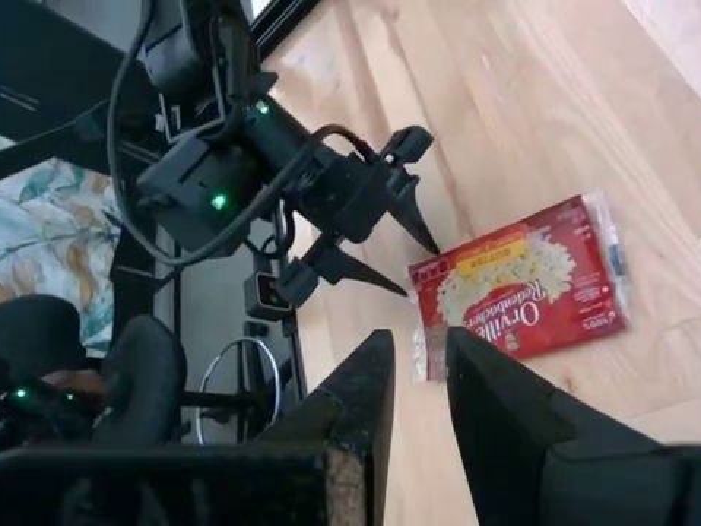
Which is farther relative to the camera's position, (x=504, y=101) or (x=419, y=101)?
(x=419, y=101)

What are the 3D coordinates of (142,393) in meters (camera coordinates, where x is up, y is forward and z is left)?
(-0.332, 1.214, 0.527)

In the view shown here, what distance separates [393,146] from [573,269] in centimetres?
17.3

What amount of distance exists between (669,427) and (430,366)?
0.175 m

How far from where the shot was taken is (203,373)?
2.055m

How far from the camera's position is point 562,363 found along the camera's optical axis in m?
0.332

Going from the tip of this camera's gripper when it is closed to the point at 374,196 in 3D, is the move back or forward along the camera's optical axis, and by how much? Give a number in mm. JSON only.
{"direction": "forward", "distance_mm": 222}

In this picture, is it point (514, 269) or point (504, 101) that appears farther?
point (504, 101)

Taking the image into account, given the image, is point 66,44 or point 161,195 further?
point 66,44

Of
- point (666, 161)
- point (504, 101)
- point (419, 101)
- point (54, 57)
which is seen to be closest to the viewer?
point (666, 161)

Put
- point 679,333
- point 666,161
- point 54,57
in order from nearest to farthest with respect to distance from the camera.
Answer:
1. point 679,333
2. point 666,161
3. point 54,57

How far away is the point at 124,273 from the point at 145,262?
135mm

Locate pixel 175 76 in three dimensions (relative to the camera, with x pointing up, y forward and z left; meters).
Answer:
(0.128, 0.329, 0.120)

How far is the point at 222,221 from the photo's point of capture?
0.317m

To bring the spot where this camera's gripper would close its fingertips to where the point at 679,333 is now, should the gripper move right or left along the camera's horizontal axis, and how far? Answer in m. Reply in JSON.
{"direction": "right", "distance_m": 0.194}

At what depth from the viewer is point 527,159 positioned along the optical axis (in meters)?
0.393

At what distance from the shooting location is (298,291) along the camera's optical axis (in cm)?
38.0

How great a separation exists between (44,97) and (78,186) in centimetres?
63.7

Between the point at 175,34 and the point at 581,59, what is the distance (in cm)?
31.6

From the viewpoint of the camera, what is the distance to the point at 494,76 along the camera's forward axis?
1.440ft

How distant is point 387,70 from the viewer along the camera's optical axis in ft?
1.786

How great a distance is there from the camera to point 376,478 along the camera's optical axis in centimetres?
7.1

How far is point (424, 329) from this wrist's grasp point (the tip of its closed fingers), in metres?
0.305

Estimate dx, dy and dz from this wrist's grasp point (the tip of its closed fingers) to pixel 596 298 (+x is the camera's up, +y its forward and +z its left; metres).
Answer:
(-0.005, 0.207, -0.153)

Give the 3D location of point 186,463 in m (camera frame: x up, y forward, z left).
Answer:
(-0.015, 0.035, 0.012)

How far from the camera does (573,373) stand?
32.6cm

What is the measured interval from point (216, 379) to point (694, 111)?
192.8 centimetres
